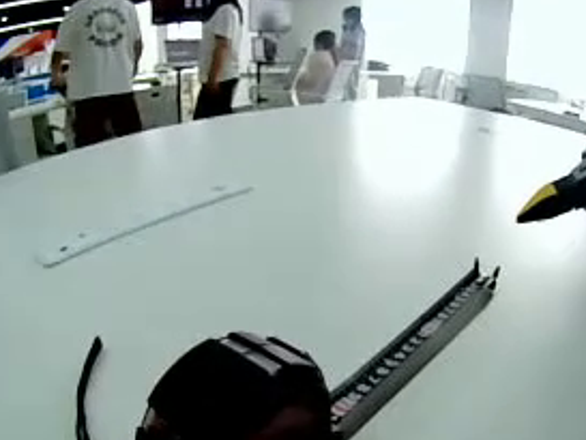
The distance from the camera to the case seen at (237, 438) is 13.5 cm.
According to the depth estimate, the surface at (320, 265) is 39.0 cm from the camera.
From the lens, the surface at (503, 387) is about 24.1 cm away.
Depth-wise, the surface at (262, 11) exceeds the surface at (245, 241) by 468.7 cm.
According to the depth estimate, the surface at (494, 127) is 106.5 cm from the camera.
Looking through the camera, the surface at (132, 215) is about 52.2 cm away.
